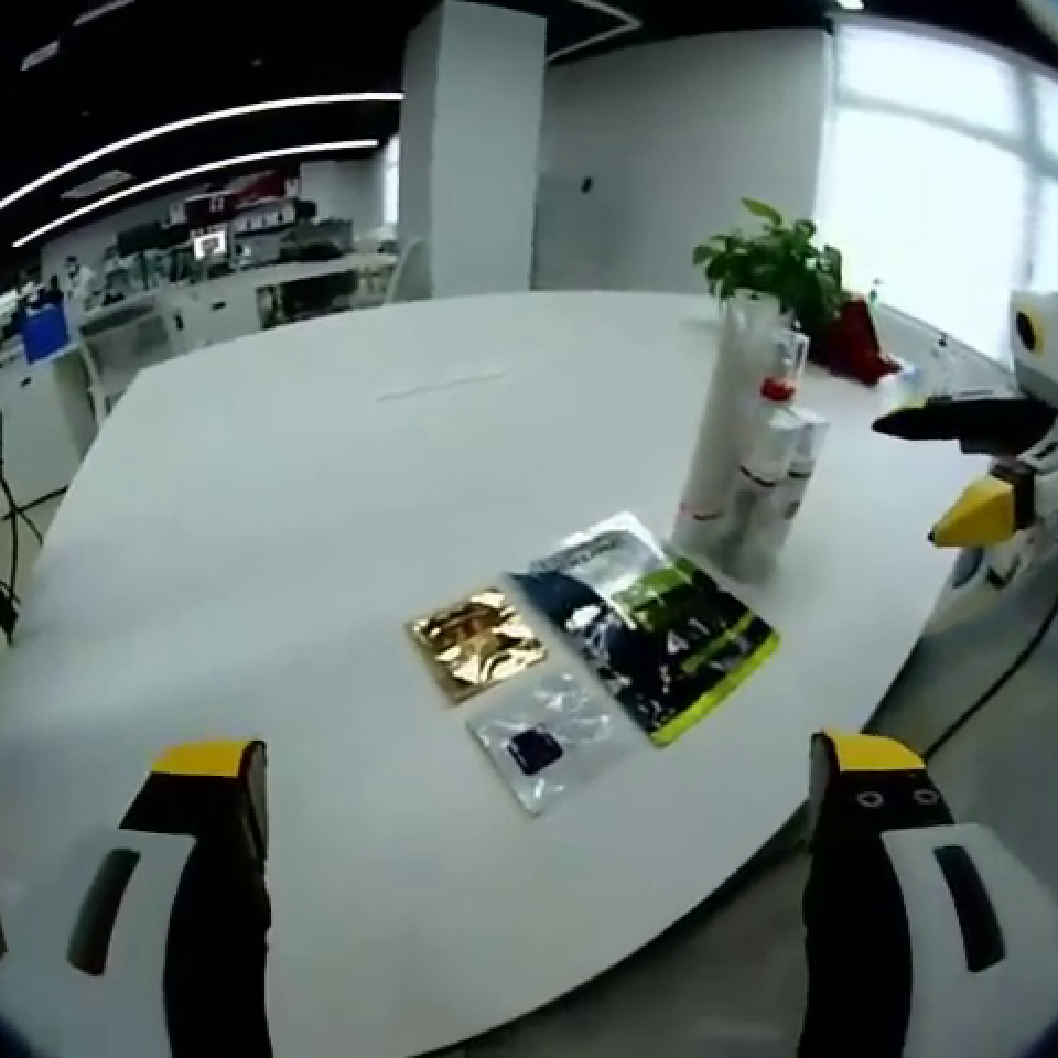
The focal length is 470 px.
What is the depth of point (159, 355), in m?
1.28
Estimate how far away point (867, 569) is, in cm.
33.4
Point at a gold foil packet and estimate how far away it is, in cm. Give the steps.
Position in the image: (474, 640)
Endpoints: (430, 665), (521, 619)
Span in pixels = sqrt((521 - 430)**2 + (665 - 619)**2) = 102 px
Physical span ~ 6.2 cm
Distance from the camera = focal length * physical span / span in pixels = 470 * 6.2 / 102 = 28.6 cm
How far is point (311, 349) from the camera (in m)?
0.73
